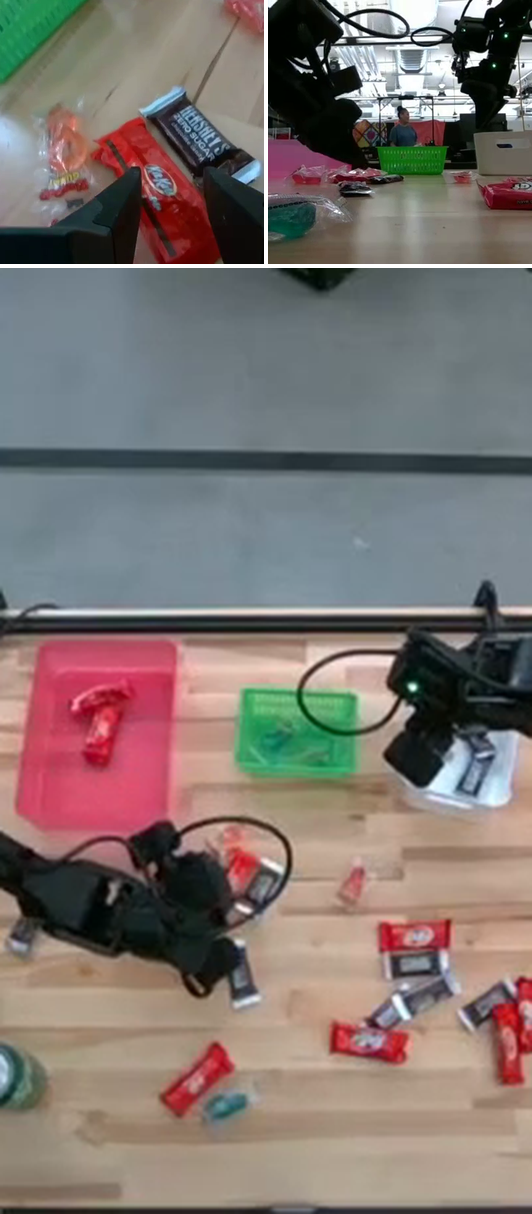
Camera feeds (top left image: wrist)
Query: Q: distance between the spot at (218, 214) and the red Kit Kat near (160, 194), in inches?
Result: 1.3 inches.
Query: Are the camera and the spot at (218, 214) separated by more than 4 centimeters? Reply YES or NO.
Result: YES.
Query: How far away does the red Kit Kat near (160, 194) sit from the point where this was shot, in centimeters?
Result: 11.4 centimeters.
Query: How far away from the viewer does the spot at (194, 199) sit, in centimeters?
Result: 11.3 centimeters.
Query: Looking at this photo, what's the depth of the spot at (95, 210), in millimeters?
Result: 67 millimeters.
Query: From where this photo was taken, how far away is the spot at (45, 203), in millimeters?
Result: 138 millimeters.
